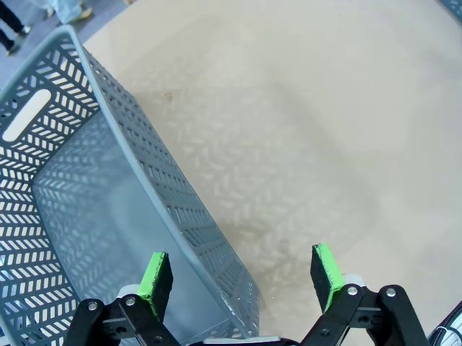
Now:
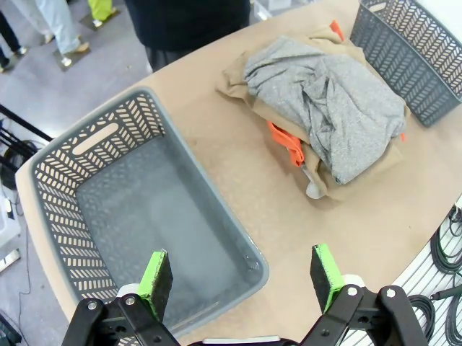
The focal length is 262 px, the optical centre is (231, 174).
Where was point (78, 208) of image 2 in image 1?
[33, 207]
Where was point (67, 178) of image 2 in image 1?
[14, 171]
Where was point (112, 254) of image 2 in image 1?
[74, 267]
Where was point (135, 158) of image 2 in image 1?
[90, 132]
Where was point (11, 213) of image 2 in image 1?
hidden
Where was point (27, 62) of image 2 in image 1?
[32, 41]
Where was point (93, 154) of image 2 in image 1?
[33, 136]
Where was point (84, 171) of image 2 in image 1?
[32, 158]
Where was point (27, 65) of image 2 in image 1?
[31, 44]
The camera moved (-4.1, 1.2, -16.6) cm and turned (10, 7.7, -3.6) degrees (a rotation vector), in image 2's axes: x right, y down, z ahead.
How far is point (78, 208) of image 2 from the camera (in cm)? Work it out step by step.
Same point in image 1: (33, 207)
Lens distortion: too large to triangulate
Depth ≈ 39.7 cm
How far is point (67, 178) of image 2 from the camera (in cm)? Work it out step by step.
Same point in image 1: (14, 171)
Lens distortion: too large to triangulate
Depth ≈ 38.3 cm
